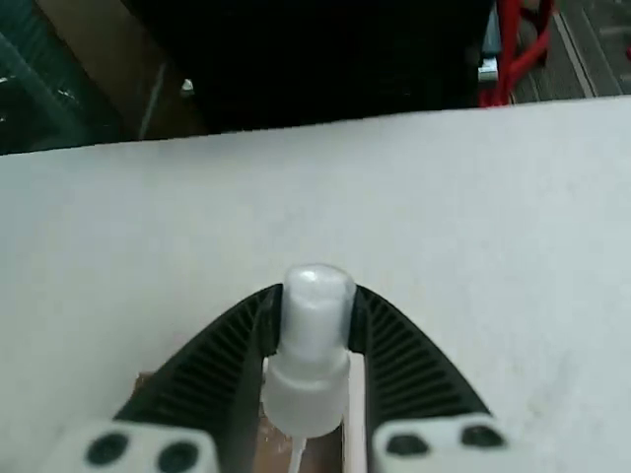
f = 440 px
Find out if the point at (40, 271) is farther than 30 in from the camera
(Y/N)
N
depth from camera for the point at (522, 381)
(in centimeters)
33.6 cm
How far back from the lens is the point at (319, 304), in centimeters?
13.1 cm
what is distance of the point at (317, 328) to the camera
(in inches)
5.2 in
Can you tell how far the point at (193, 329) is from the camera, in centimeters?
39.6 cm
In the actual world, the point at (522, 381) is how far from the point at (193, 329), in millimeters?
273 mm
